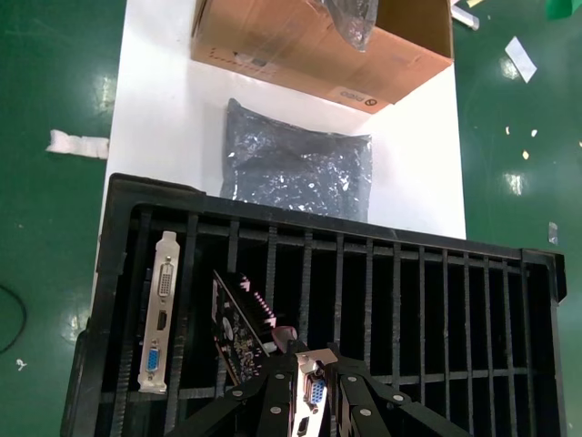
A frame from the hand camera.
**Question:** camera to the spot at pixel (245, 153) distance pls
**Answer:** About 46.0 centimeters

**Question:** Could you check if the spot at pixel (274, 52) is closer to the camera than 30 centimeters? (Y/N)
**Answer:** N

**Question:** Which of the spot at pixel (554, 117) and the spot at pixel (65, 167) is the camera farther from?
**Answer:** The spot at pixel (554, 117)

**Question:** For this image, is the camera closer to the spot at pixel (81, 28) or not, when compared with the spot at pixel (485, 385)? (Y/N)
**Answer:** N

